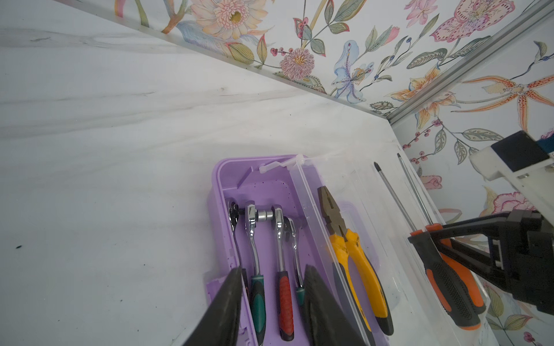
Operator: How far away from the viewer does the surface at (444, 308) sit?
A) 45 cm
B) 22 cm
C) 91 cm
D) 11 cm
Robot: B
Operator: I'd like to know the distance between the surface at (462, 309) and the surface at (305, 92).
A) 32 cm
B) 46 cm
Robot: B
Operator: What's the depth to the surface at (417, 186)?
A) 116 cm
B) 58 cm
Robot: B
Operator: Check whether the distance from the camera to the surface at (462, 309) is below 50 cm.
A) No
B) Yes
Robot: B
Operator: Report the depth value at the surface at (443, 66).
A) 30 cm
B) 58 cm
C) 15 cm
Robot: B
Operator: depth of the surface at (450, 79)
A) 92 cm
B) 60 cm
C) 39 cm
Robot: B
